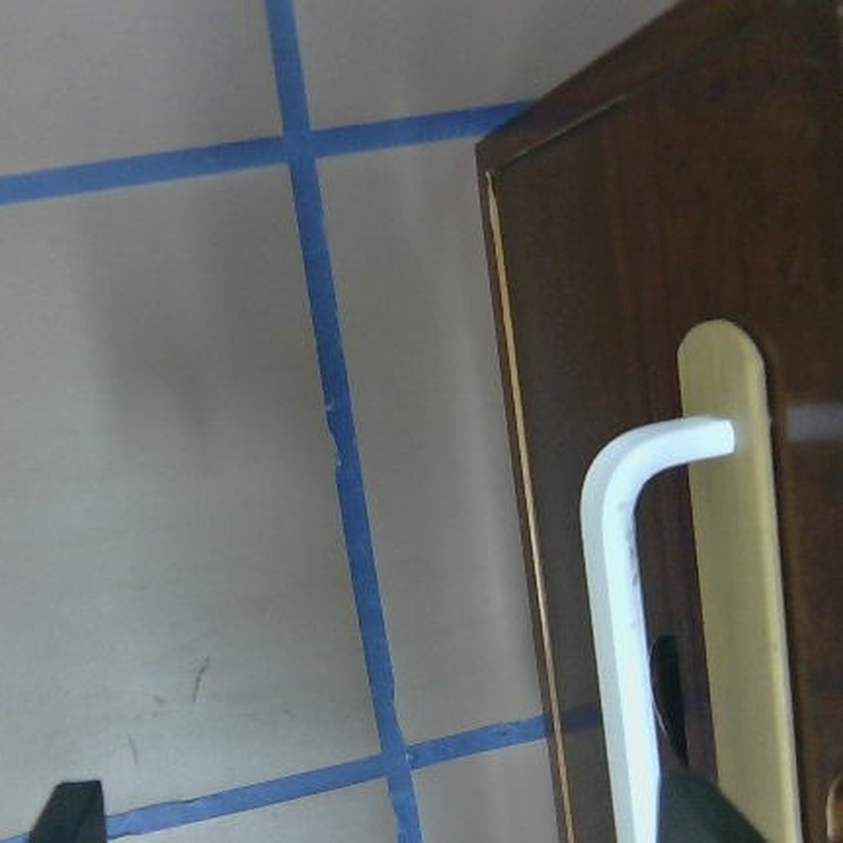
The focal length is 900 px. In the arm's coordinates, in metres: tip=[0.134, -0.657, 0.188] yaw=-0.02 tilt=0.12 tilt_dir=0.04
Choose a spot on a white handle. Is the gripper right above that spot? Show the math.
White handle: pixel (635, 646)
Going straight down, the gripper lands at: (283, 570)
Gap right in the picture ≈ 0.069 m
Gap up in the picture ≈ 0.010 m, after correcting for the viewing angle (in raw pixels, the point is below the landing spot)
Picture right, in the arm's axes = (cos(yaw), sin(yaw)) = (cos(-0.02), sin(-0.02)) = (1.000, -0.020)
Picture up, in the arm's axes = (-sin(yaw), cos(yaw)) = (0.020, 1.000)
Move = gap right × picture right + gap up × picture up = 0.069 × (1.000, -0.020) + 0.010 × (0.020, 1.000) = (0.069, 0.009) m
Goal = tip + move = (0.134, -0.657) + (0.069, 0.009) = (0.203, -0.648) m
Length of the move = √(0.069² + 0.009²) = 0.070 m
Lined up (within 0.02 m)? 0.070 ≥ 0.02, so no
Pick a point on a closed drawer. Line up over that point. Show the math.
Closed drawer: pixel (592, 295)
Going straight down, the gripper lands at: (283, 570)
Gap right in the picture ≈ 0.083 m
Gap up in the picture ≈ 0.096 m
Picture right, in the arm's axes = (cos(yaw), sin(yaw)) = (cos(-0.02), sin(-0.02)) = (1.000, -0.020)
Picture up, in the arm's axes = (-sin(yaw), cos(yaw)) = (0.020, 1.000)
Move = gap right × picture right + gap up × picture up = 0.083 × (1.000, -0.020) + 0.096 × (0.020, 1.000) = (0.085, 0.094) m
Goal = tip + move = (0.134, -0.657) + (0.085, 0.094) = (0.219, -0.563) m
Length of the move = √(0.085² + 0.094²) = 0.127 m
Lined up before the move (within 0.02 m)? 0.127 ≥ 0.02, so no
